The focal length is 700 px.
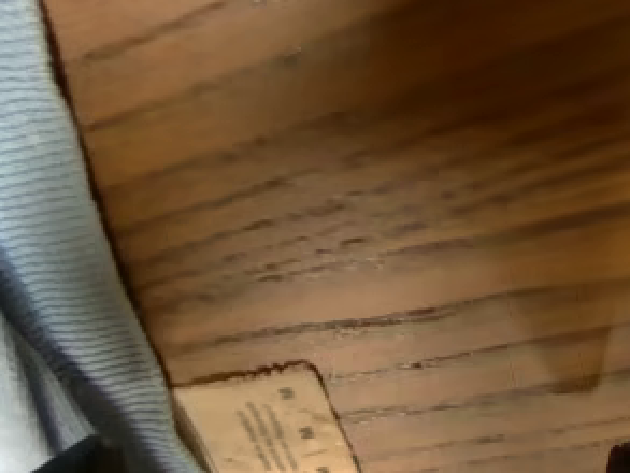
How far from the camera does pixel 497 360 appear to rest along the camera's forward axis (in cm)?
10.2

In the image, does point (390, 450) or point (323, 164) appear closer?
point (323, 164)

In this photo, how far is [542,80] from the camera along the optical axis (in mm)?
81

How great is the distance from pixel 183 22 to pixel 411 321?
0.166ft

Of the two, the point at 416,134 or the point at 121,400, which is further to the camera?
the point at 121,400

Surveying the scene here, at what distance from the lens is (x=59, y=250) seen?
0.323 feet

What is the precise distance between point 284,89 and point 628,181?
0.045m

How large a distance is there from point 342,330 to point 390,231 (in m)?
0.018

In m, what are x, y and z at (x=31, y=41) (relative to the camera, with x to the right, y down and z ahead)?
(-0.034, -0.023, 0.084)

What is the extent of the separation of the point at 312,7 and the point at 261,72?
0.010 meters

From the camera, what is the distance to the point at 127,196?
0.095 meters

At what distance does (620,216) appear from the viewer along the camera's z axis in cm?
8.9

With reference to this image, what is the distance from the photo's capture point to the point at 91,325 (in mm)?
105

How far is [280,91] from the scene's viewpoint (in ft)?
0.279

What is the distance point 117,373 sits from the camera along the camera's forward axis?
10.8 cm

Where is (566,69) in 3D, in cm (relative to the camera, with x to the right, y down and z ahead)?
(3.0, -2.0, 8.0)

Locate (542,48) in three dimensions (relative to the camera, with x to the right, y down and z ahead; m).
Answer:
(0.027, -0.022, 0.079)

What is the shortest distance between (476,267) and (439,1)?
1.42 inches

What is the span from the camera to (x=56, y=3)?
0.083 meters

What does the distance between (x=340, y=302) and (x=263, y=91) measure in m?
0.032
